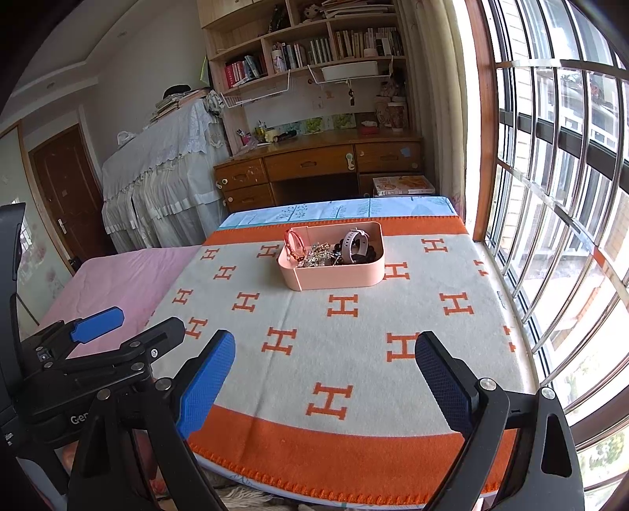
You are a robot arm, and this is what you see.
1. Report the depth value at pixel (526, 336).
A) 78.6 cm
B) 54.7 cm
B
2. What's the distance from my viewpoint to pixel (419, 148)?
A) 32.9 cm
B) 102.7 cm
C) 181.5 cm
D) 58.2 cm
B
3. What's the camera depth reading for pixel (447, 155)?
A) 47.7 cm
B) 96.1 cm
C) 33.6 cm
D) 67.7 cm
D
